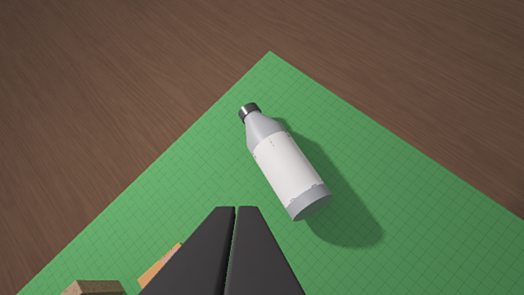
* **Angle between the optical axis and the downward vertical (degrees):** 26°
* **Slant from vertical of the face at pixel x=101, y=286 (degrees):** 0°
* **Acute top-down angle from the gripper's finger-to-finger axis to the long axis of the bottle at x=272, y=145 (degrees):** 61°
